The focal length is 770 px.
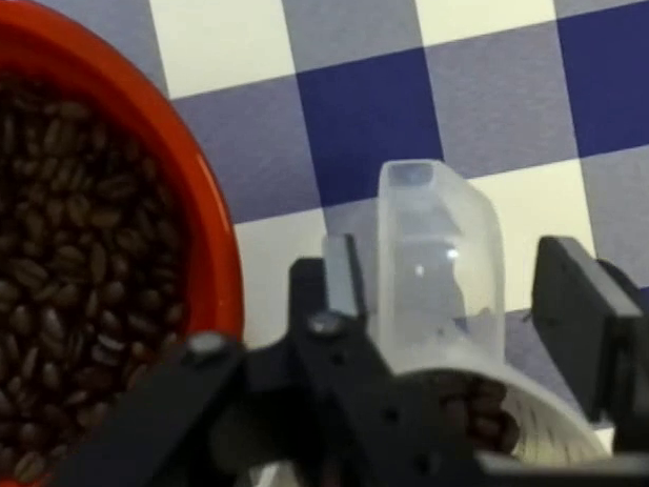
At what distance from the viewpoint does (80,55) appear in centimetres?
19.1

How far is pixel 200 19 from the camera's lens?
0.24 metres

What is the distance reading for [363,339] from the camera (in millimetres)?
125

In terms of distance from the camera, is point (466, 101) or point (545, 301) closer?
point (545, 301)

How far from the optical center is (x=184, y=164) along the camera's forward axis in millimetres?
194

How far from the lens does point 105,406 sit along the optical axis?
0.785 feet

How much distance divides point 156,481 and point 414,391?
0.04 metres

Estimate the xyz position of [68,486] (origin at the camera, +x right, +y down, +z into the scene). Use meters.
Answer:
(-0.030, 0.029, 0.092)

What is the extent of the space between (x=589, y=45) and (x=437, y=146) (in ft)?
0.18

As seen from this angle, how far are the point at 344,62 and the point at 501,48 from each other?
4.9 centimetres

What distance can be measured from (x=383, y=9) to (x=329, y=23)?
0.02m

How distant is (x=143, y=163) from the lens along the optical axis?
0.751 feet

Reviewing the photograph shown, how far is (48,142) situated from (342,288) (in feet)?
0.41

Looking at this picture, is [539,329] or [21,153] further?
[21,153]

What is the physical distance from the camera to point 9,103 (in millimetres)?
231

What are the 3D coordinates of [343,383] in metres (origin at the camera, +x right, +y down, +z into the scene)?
(0.003, 0.019, 0.109)

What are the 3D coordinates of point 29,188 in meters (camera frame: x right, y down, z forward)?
(-0.092, -0.017, 0.237)

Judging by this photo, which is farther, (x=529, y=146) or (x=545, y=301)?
(x=529, y=146)

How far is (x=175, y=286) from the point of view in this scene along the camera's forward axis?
0.775ft

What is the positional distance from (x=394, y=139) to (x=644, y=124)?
77 millimetres

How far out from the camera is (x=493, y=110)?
0.24 m

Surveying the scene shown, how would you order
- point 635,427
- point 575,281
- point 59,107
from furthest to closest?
1. point 59,107
2. point 575,281
3. point 635,427

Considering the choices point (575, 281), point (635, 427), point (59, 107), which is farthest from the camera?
point (59, 107)
